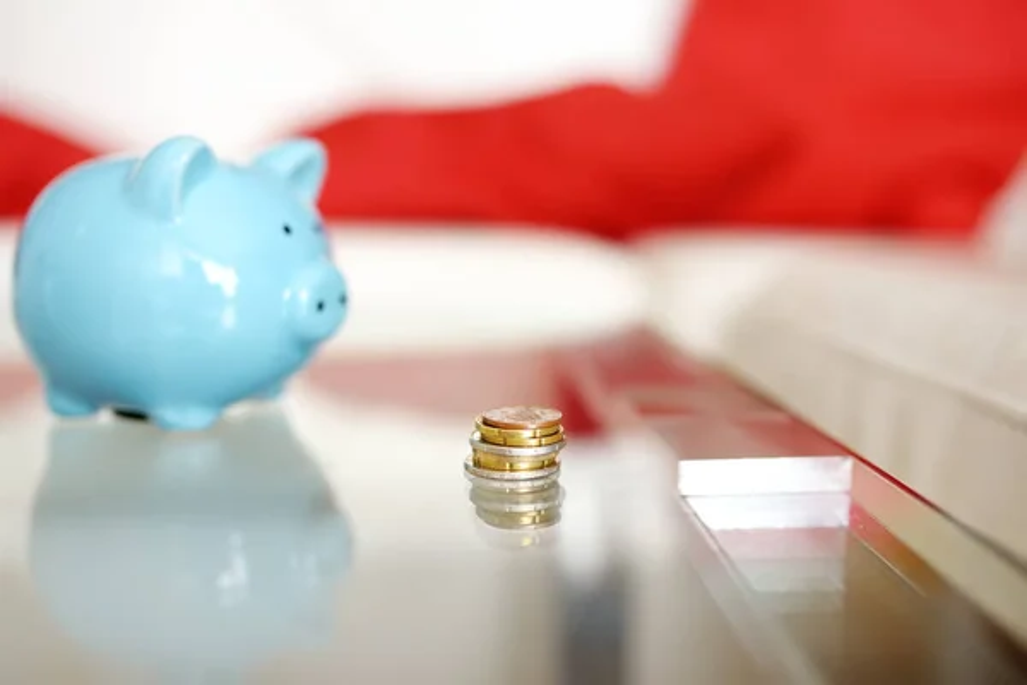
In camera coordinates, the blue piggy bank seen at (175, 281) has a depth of 20.5 inches.
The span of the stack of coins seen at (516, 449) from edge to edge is 1.1 inches.
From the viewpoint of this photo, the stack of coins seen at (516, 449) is 18.5 inches away.
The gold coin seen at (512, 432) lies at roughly 18.6 inches from the camera.
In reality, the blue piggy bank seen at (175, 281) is 3.7 inches wide.
